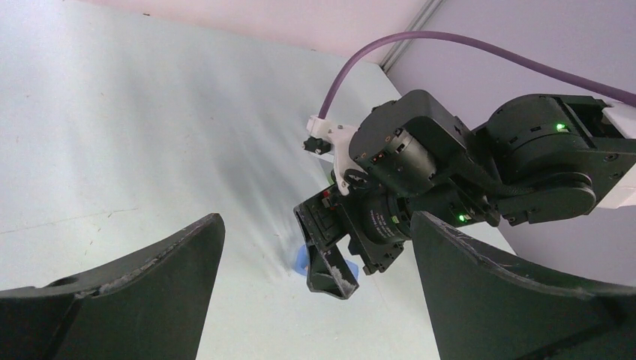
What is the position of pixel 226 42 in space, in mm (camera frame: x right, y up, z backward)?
(-187, 276, -643)

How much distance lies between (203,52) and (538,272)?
0.626 meters

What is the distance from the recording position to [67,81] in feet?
1.348

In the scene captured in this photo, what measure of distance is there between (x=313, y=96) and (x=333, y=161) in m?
0.399

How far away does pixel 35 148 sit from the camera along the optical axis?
344mm

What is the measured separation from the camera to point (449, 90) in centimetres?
87.7

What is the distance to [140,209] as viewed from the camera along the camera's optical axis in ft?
1.185

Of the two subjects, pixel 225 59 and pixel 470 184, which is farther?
pixel 225 59

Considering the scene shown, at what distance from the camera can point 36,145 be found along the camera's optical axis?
346 millimetres

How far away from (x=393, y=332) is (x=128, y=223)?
356 mm

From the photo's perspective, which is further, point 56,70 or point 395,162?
point 56,70

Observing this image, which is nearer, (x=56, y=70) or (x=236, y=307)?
(x=236, y=307)

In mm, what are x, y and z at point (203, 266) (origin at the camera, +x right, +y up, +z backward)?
(-45, -33, -124)

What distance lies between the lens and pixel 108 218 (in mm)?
339

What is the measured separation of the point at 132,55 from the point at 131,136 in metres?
0.168

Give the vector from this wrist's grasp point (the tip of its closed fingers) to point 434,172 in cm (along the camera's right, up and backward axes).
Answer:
(8.3, 2.5, -8.1)

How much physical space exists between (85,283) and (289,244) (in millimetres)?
367

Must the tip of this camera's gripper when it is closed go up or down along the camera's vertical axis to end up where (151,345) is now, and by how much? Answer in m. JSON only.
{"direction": "down", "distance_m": 0.025}

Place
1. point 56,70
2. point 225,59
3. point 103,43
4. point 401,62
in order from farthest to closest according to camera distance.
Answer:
point 401,62, point 225,59, point 103,43, point 56,70

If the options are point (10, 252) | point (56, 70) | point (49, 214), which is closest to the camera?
point (10, 252)

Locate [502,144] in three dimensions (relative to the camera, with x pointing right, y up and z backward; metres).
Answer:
(0.129, 0.025, -0.227)

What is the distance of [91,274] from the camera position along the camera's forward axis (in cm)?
8.0

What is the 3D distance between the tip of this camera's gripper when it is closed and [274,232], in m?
0.294

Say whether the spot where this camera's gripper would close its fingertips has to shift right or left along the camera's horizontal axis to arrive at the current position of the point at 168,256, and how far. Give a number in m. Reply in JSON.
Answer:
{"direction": "left", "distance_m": 0.043}

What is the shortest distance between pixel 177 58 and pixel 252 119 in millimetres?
164

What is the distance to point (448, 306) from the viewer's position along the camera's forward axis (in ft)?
0.336

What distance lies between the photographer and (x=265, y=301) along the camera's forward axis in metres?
0.371
